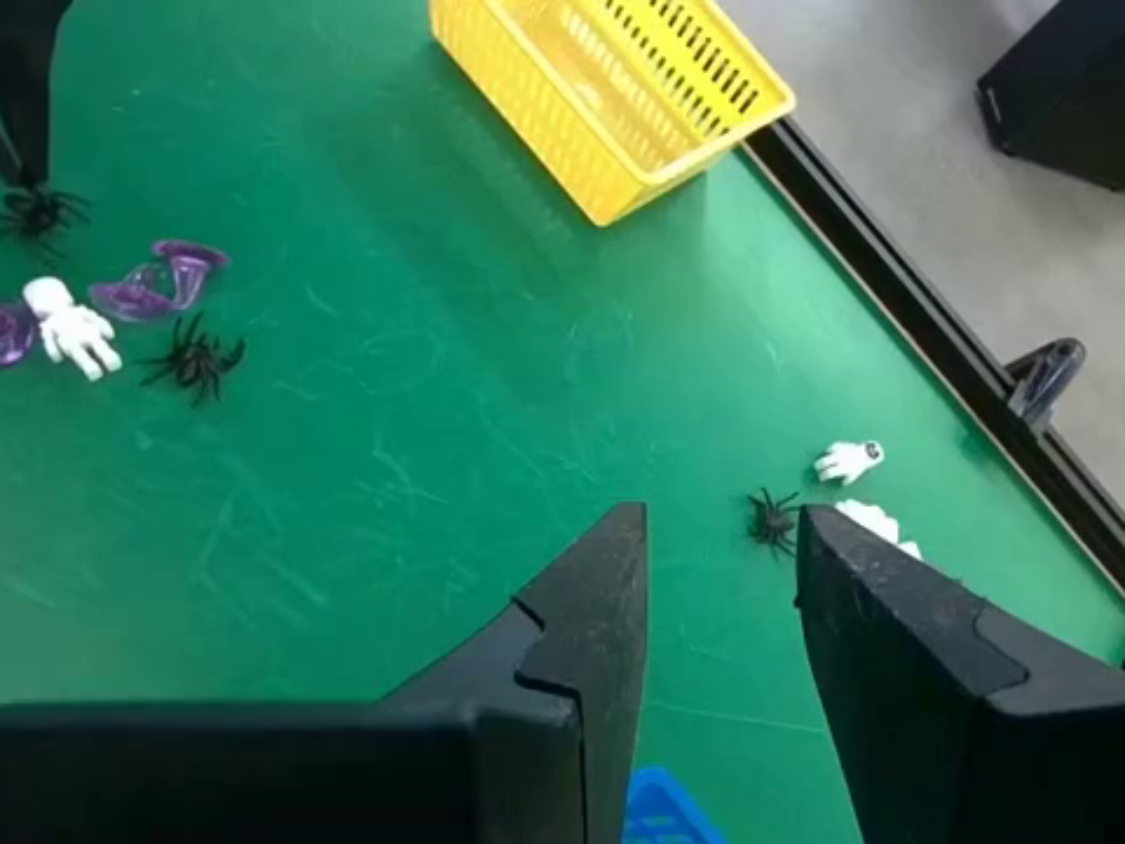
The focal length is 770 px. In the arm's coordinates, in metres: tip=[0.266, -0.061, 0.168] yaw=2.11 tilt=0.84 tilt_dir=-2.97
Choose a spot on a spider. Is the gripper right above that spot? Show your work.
Spider: pixel (195, 364)
Where the gripper would land: (503, 662)
Gap right in the image ≈ -0.114 m
Gap up in the image ≈ 0.092 m
Image right, in the arm's axes = (cos(yaw), sin(yaw)) = (cos(2.11), sin(2.11)) = (-0.513, 0.858)
Image up, in the arm's axes = (-sin(yaw), cos(yaw)) = (-0.858, -0.513)
Move = gap right × image right + gap up × image up = -0.114 × (-0.513, 0.858) + 0.092 × (-0.858, -0.513) = (-0.020, -0.145) m
Goal = tip + move = (0.266, -0.061) + (-0.020, -0.145) = (0.246, -0.206) m
Distance to move = √((-0.020)² + (-0.145)²) = 0.146 m
Lined up (within 0.02 m)? 0.146 ≥ 0.02, so no
